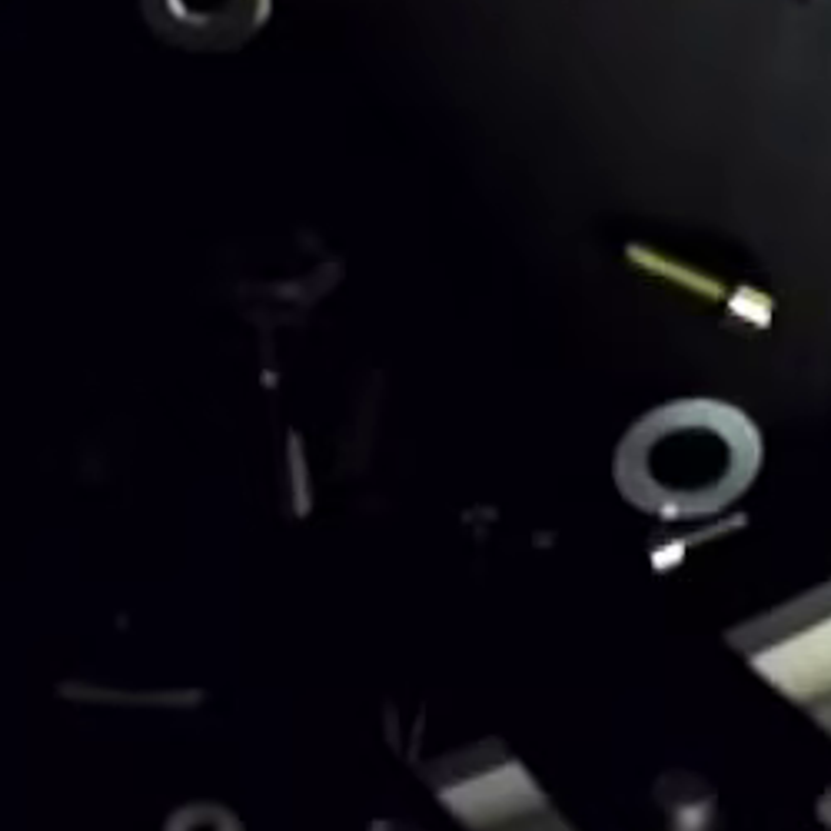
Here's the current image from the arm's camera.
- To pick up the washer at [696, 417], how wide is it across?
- about 23 mm
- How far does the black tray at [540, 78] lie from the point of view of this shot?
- about 167 mm
